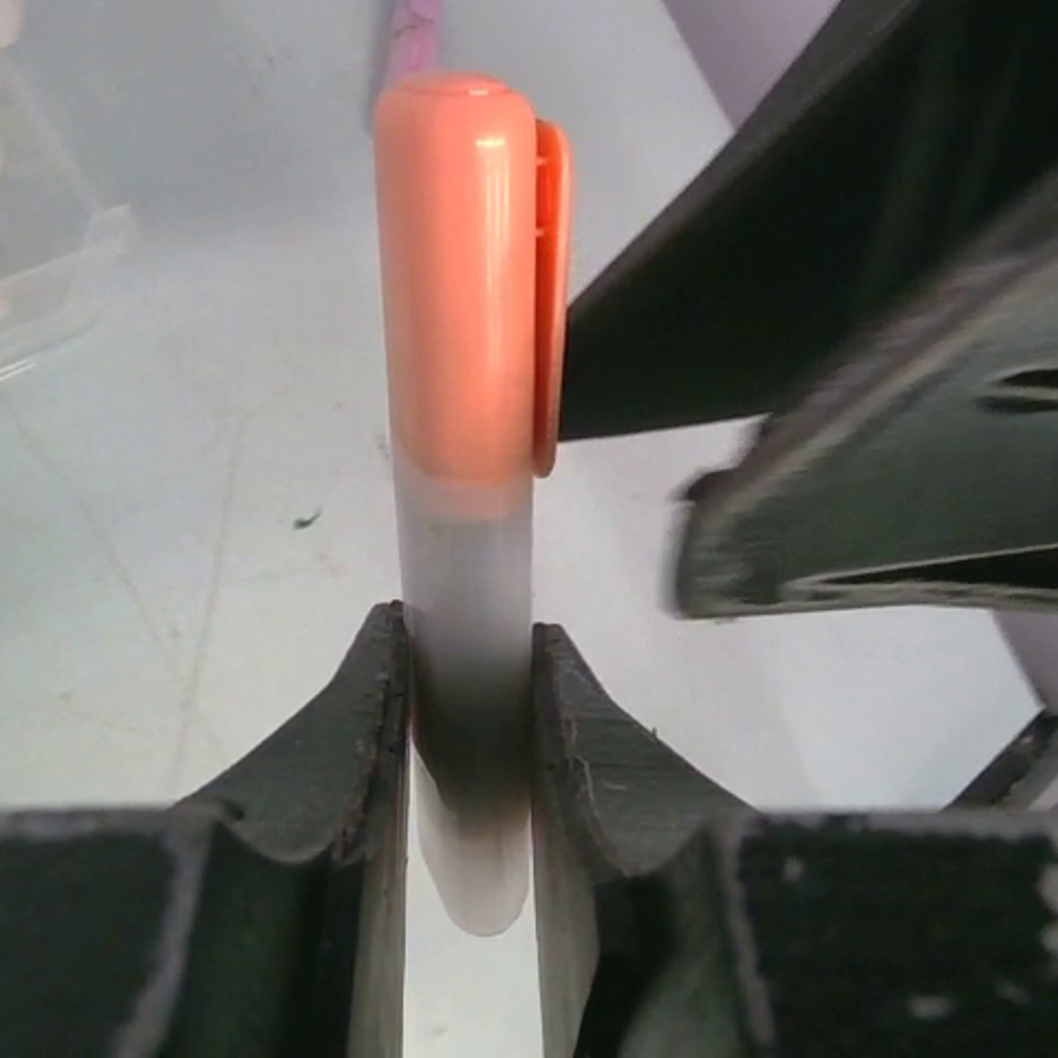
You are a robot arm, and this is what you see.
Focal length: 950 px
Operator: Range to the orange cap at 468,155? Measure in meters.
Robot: Around 0.089 meters.
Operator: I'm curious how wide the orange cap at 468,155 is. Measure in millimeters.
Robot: Around 19 millimeters.
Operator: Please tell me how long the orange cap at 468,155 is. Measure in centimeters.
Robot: Around 4.1 centimeters.
